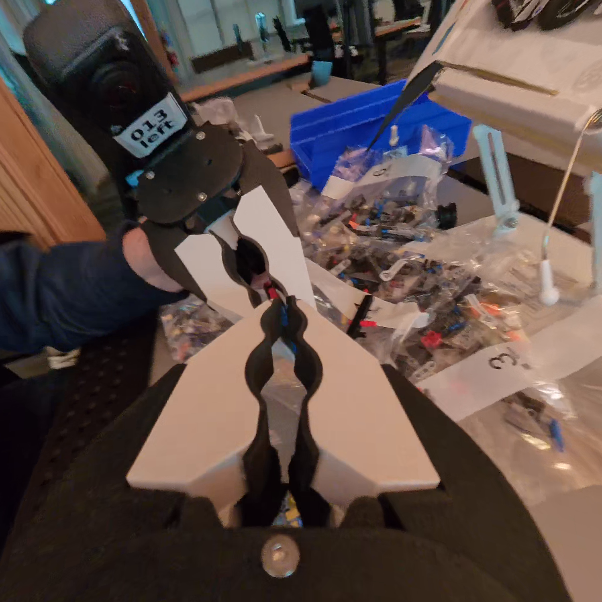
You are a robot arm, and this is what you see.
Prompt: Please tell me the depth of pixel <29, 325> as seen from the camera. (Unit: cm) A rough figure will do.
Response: Approx. 35 cm

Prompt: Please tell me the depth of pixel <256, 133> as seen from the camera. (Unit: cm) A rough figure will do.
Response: Approx. 89 cm

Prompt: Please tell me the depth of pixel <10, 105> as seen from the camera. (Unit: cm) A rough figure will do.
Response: Approx. 63 cm

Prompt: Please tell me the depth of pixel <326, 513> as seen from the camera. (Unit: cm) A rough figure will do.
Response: Approx. 21 cm

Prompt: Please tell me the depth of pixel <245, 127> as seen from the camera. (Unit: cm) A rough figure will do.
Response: Approx. 95 cm

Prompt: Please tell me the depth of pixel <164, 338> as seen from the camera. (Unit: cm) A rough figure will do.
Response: Approx. 40 cm

